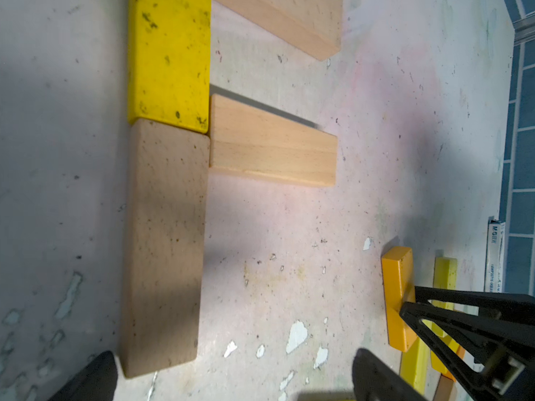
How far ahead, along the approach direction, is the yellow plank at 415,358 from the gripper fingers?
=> 9.6 cm.
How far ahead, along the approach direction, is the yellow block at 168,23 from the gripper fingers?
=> 4.8 cm.
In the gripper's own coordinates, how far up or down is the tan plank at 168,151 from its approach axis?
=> Up by 6.7 cm.
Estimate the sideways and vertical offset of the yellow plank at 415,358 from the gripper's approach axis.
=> Right by 18.6 cm / down by 14.4 cm.
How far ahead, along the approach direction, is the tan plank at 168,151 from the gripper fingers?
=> 3.0 cm.
